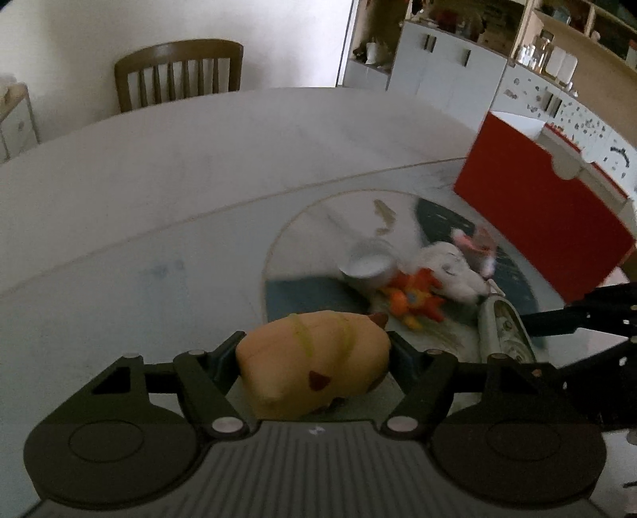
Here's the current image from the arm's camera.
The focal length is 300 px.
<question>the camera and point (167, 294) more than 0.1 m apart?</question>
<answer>Yep.</answer>
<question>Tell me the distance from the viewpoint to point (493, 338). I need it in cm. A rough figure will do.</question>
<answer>17 cm.</answer>
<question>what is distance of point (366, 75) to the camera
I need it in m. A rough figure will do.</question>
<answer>2.45 m.</answer>
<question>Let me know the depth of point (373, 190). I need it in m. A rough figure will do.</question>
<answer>0.29 m.</answer>
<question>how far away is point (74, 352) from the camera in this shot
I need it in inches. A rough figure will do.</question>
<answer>5 in.</answer>
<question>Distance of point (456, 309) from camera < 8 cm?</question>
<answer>Nope.</answer>
